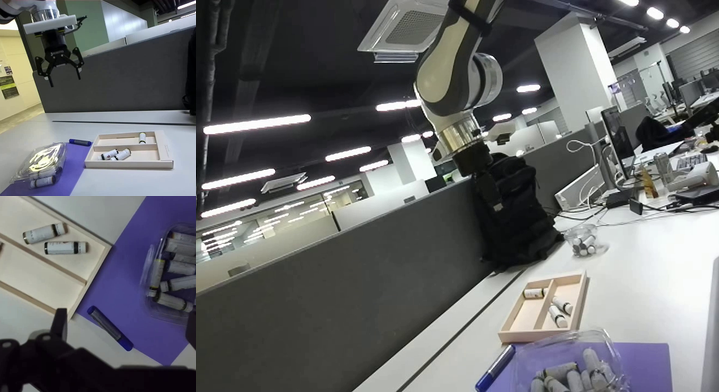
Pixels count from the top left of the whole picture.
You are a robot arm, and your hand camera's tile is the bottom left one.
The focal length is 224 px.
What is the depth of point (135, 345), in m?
0.50
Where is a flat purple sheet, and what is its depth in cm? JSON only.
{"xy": [123, 282], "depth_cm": 46.1}
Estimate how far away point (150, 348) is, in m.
0.50
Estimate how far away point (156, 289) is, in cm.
44.0
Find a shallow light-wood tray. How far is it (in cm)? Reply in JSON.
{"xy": [30, 279], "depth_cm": 45.8}
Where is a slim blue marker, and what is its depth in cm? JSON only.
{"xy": [109, 327], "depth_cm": 46.8}
